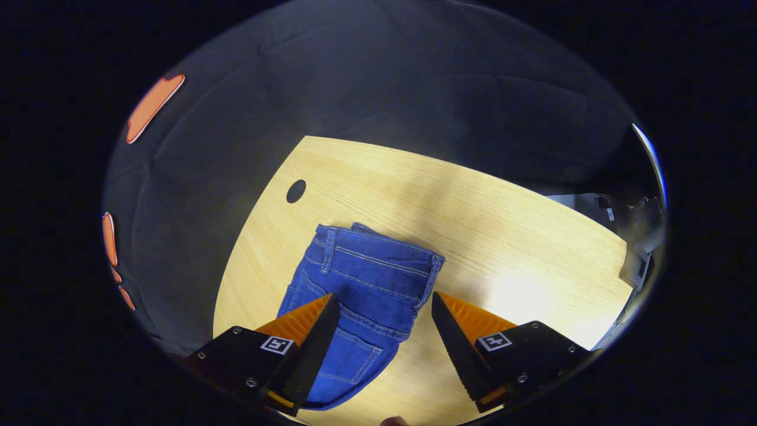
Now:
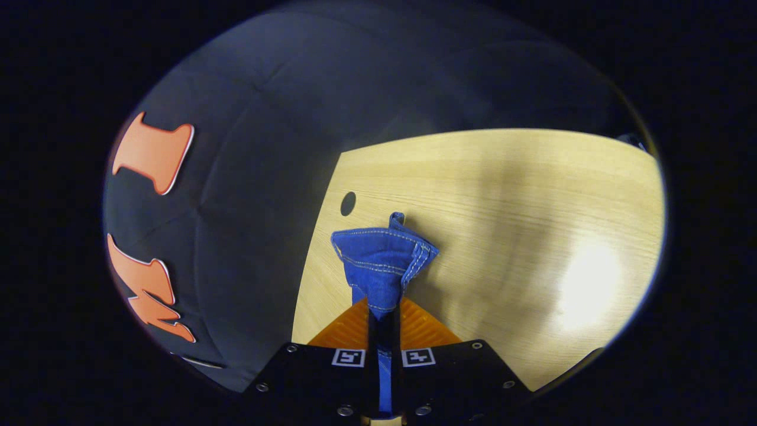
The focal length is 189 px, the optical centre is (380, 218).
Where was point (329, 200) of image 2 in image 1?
[277, 181]
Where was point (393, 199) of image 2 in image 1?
[343, 202]
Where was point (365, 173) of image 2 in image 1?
[321, 165]
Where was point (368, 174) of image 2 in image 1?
[324, 168]
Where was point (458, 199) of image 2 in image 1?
[404, 222]
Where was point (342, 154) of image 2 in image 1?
[305, 137]
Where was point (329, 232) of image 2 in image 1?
[268, 215]
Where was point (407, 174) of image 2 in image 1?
[363, 181]
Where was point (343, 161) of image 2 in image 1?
[304, 145]
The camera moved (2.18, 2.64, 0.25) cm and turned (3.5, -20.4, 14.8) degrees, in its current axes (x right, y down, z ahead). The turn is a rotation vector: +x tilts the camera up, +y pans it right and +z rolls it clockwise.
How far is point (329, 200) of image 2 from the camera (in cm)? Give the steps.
Same point in image 1: (277, 181)
Lens distortion: too large to triangulate
Estimated depth ≈ 48.9 cm
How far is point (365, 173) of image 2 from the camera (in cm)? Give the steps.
Same point in image 1: (321, 165)
Lens distortion: too large to triangulate
Estimated depth ≈ 39.3 cm
